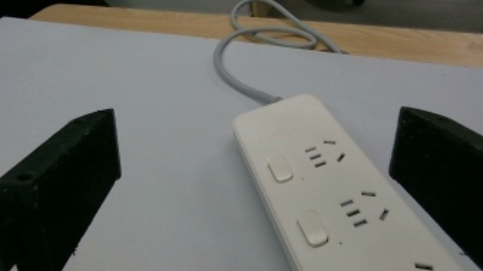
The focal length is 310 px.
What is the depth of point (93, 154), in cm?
7.6
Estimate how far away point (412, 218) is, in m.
0.163
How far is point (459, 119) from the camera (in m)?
0.240
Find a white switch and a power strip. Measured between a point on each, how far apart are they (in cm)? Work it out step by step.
White switch: at (308, 220), depth ~ 17.0 cm
Power strip: at (348, 228), depth ~ 16.4 cm
Offset in the image plane ~ 2.0 cm
Depth offset = 17.0 - 16.4 = 0.6 cm
Total distance = sqrt(offset in the image plane**2 + depth offset**2) = sqrt(2.0**2 + 0.6**2) = 2.1 cm
